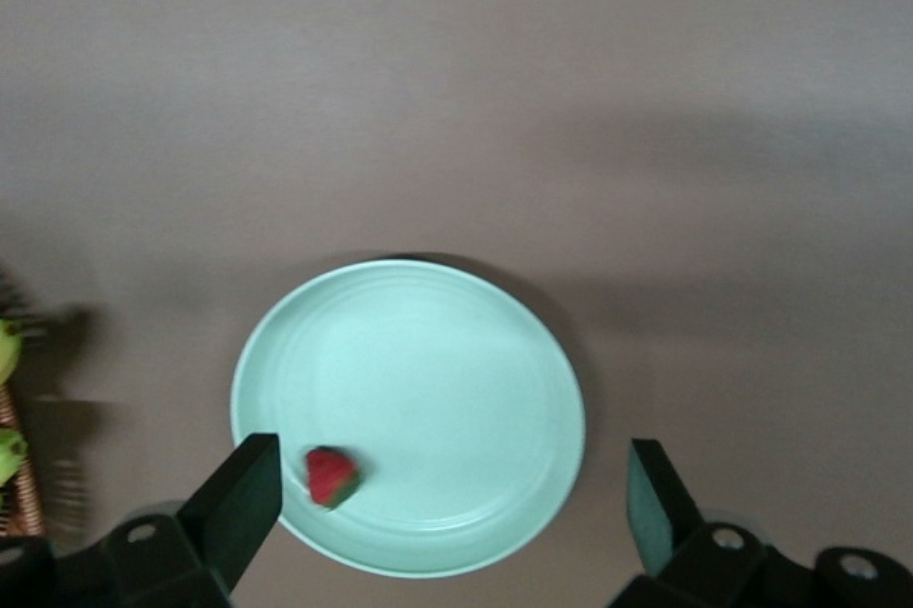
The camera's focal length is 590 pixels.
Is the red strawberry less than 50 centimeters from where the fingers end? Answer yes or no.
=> yes
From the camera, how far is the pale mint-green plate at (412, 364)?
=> 34.4 centimeters
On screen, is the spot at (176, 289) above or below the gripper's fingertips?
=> above
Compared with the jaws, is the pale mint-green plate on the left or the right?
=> left
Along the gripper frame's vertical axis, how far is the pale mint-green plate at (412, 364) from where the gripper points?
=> down by 2.1 centimeters
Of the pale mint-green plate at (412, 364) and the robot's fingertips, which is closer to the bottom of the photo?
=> the robot's fingertips
